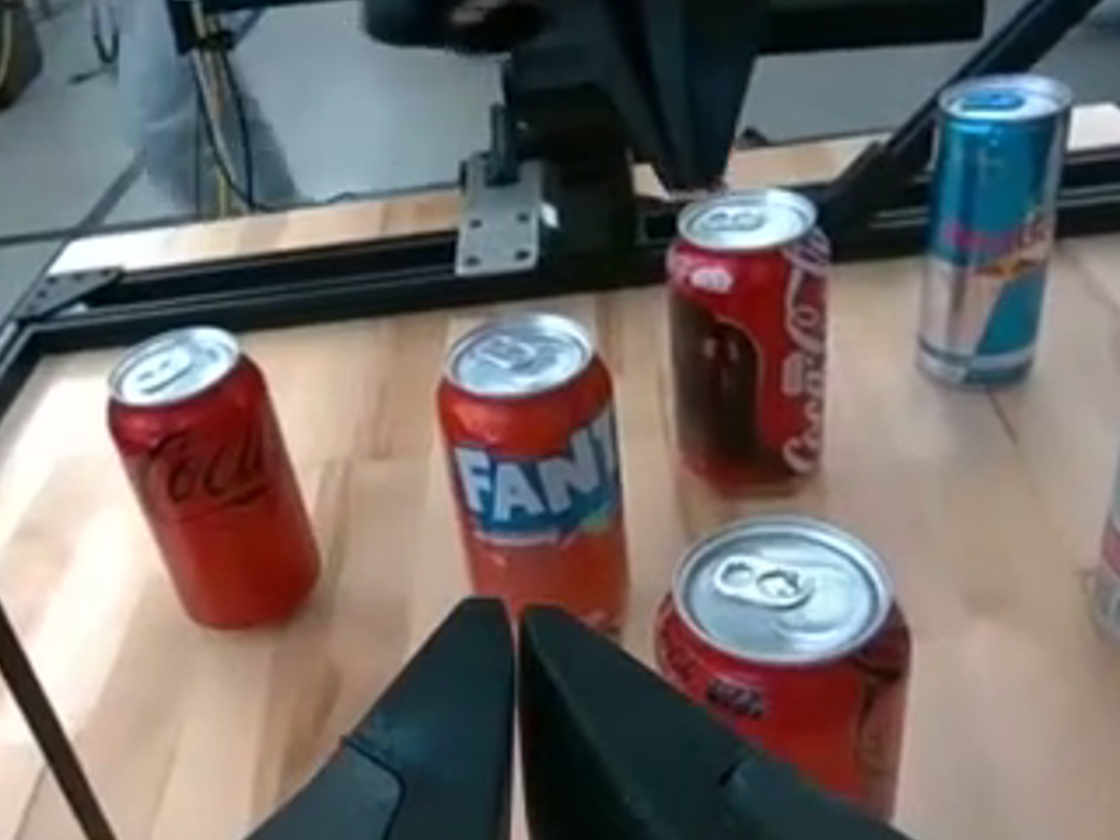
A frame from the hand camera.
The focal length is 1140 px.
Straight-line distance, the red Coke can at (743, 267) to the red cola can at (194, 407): 22.0 cm.
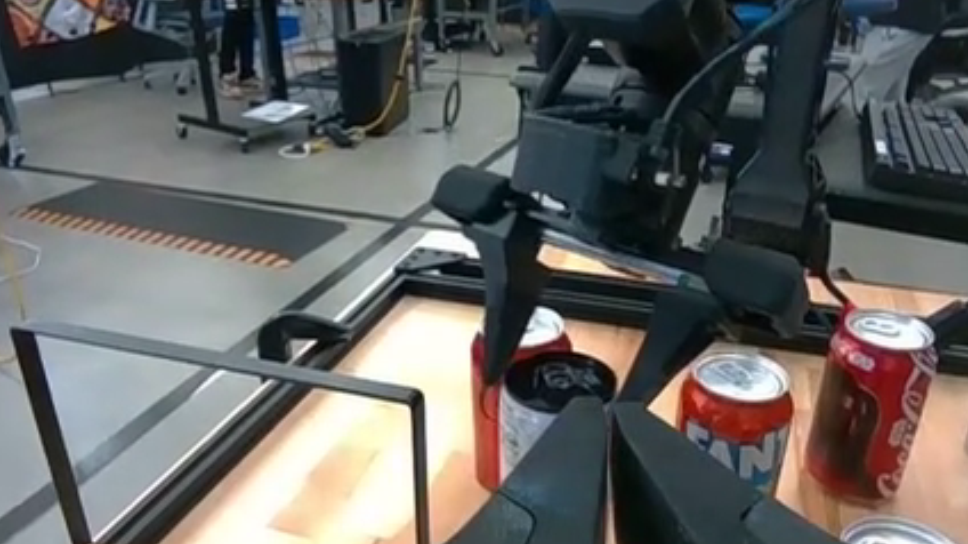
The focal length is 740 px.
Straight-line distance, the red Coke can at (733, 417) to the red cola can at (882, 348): 12.5 cm.
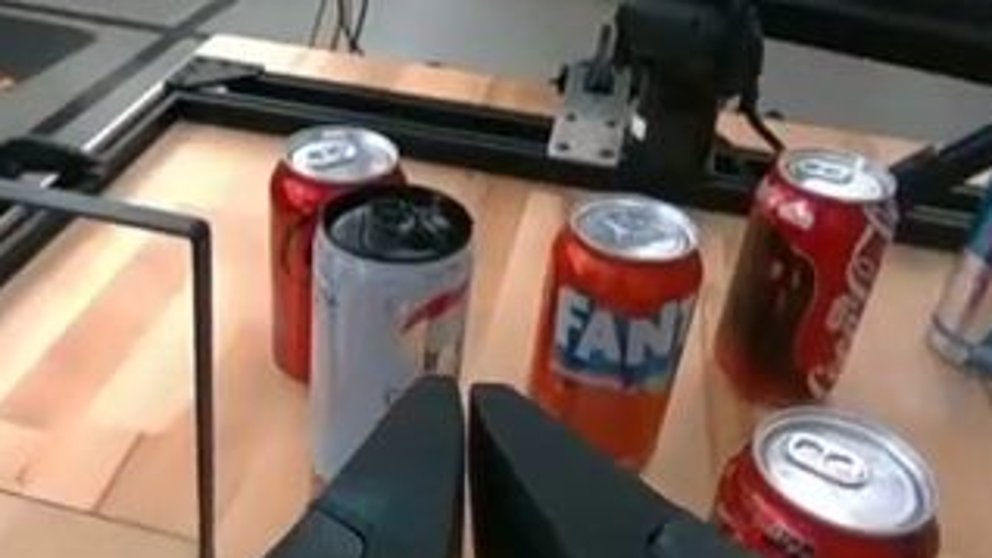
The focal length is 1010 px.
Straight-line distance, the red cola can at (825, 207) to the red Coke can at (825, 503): 21.0 cm.
